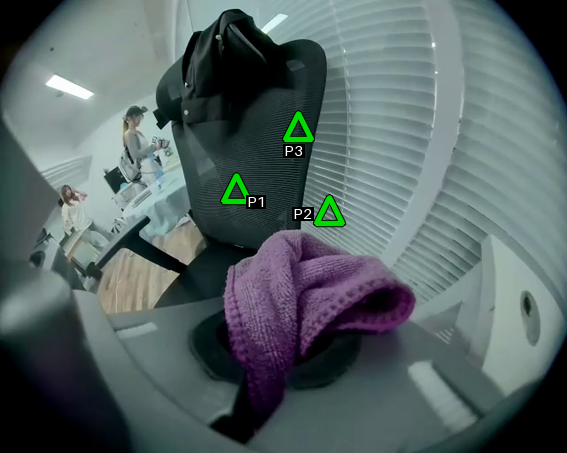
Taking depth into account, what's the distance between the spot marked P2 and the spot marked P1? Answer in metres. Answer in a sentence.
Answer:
The spot marked P1 lies at a distance from the spot marked P2 of about 0.272 m.
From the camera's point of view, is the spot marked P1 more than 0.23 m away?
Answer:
yes
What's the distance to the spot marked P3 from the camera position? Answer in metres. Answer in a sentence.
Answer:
Relative to the camera, the spot marked P3 sits at a depth of 0.203 m.
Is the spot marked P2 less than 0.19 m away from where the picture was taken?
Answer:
no
